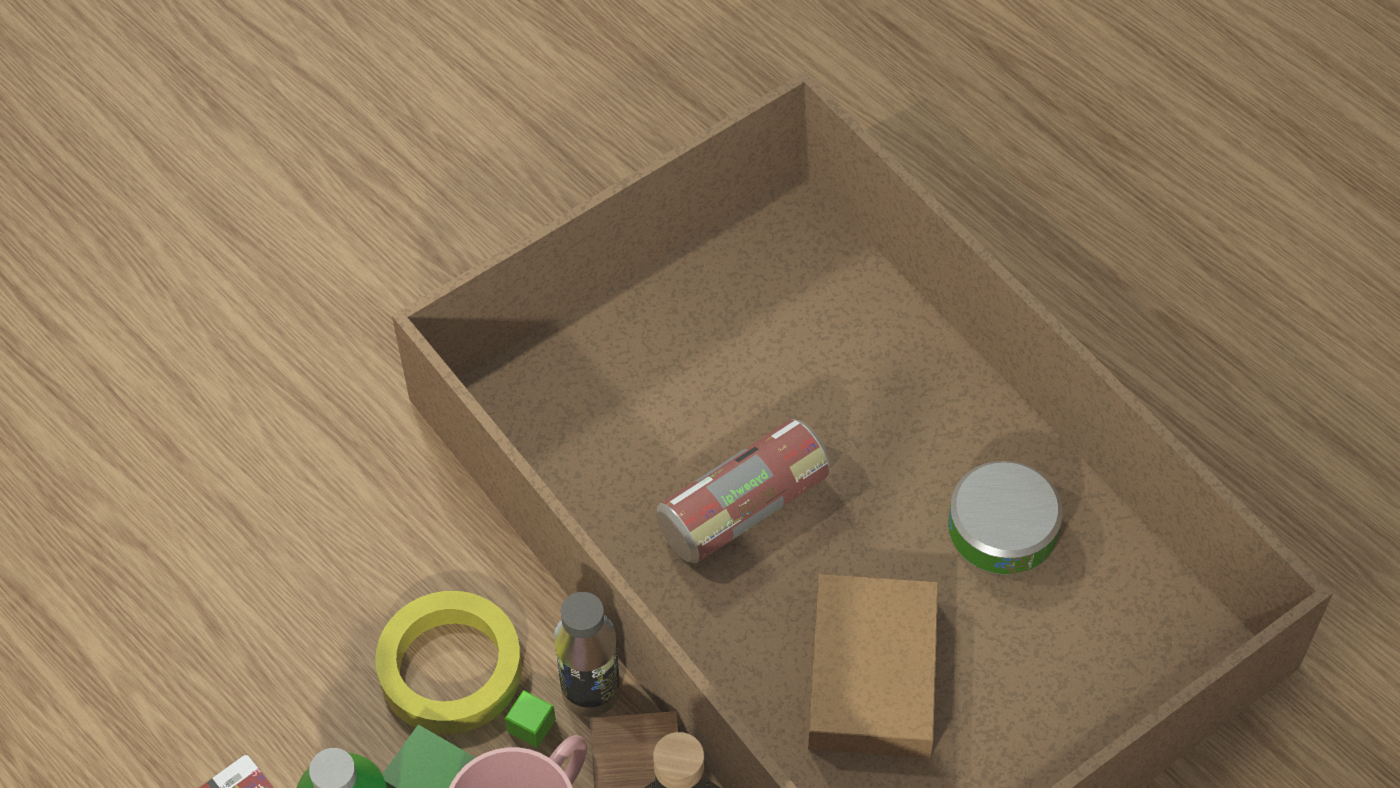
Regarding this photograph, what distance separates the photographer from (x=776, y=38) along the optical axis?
211.5 cm

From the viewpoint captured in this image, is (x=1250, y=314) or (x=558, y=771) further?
(x=1250, y=314)

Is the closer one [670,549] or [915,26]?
[670,549]

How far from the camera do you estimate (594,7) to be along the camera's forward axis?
7.010 ft

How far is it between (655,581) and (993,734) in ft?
0.919

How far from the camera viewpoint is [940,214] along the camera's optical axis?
185.8 cm

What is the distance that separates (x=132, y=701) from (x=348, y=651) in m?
0.163

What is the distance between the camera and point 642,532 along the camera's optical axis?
1.842 m

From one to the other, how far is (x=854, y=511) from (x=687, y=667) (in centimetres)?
25.7

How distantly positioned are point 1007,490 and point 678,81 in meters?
0.508

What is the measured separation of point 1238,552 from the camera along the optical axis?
1.741 meters

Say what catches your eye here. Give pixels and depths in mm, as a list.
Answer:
- can (743, 490): 1802 mm

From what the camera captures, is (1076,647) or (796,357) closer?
(1076,647)

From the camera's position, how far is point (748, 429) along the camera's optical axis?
6.205 ft

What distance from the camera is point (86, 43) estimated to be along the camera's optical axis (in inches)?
83.48

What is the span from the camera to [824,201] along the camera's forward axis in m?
2.013

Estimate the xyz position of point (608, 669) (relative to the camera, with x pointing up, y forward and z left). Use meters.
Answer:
(-0.198, 1.712, 0.066)

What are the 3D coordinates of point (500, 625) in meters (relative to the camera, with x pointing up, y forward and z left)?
(-0.172, 1.776, 0.149)
